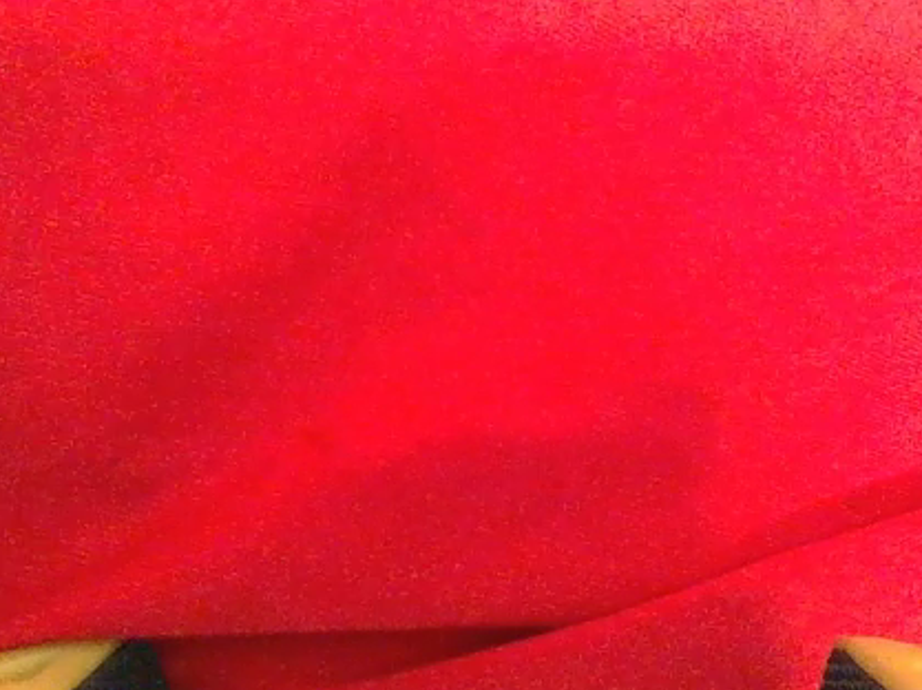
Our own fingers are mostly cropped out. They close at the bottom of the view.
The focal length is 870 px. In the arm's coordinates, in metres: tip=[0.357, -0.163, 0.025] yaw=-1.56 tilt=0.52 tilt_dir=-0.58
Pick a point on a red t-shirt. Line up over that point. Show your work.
Red t-shirt: pixel (494, 155)
Where the gripper would land: (472, 659)
Error right in the image ≈ 0.001 m
Error up in the image ≈ 0.056 m
Image right, in the arm's axes = (cos(yaw), sin(yaw)) = (cos(-1.56), sin(-1.56)) = (0.011, -1.000)
Image up, in the arm's axes = (-sin(yaw), cos(yaw)) = (1.000, 0.011)
Move = error right × image right + error up × image up = 0.001 × (0.011, -1.000) + 0.056 × (1.000, 0.011) = (0.056, 0.000) m
Goal = tip + move = (0.357, -0.163) + (0.056, 0.000) = (0.413, -0.163) m
Distance to move = √(0.056² + 0.000²) = 0.056 m
Lined up before moving (within 0.02 m)? 0.056 ≥ 0.02, so no
